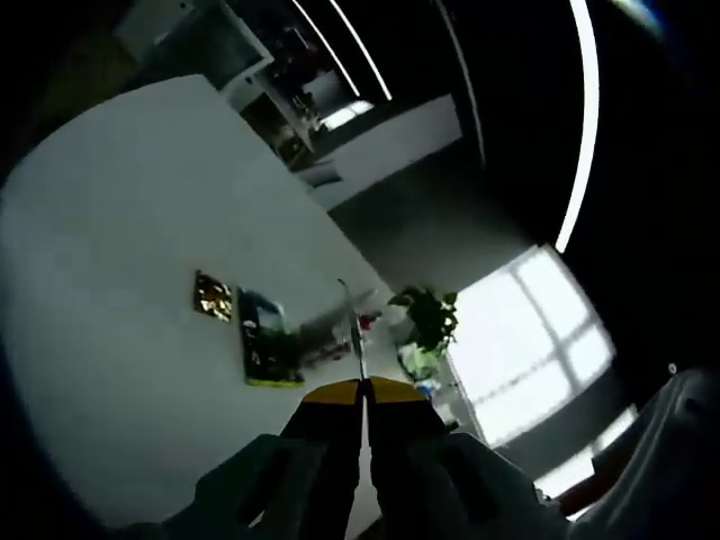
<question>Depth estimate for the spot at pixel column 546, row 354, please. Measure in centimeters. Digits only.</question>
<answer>185.7</answer>
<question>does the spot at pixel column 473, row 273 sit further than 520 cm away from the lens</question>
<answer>nope</answer>
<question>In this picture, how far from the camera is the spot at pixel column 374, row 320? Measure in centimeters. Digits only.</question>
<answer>40.6</answer>
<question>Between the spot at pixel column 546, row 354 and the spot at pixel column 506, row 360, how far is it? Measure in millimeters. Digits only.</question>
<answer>471</answer>
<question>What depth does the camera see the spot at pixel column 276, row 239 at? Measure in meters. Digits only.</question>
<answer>0.531</answer>
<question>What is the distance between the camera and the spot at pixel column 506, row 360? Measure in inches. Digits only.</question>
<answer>80.2</answer>
